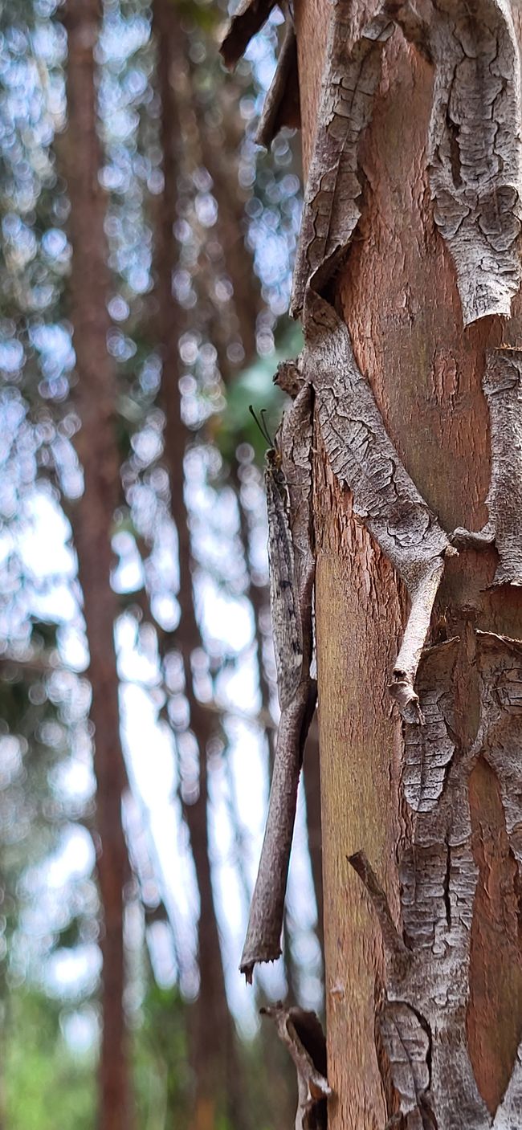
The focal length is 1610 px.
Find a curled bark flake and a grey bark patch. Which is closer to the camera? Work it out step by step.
Curled bark flake: pixel (289, 671), depth: about 29.5 cm
Grey bark patch: pixel (373, 480), depth: about 26.4 cm
Depths: 26.4 < 29.5
Closer to the camera: grey bark patch
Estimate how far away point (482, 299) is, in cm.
26.1
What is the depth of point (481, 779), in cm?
24.9
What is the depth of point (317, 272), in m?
0.280
